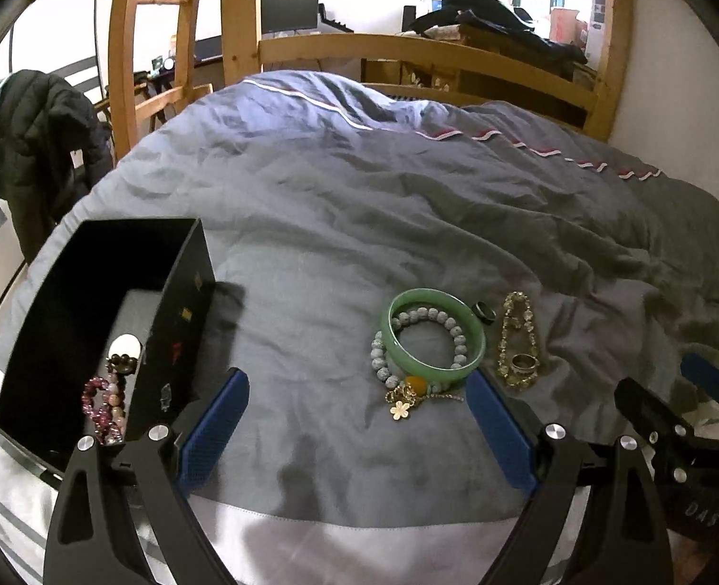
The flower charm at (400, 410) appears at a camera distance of 15.8 cm.
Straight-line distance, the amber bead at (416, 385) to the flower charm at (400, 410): 1.8 cm.
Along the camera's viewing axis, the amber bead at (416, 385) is 16.7 cm out.
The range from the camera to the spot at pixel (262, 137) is 32.1 cm.
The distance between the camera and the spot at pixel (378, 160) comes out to 33.3 cm.
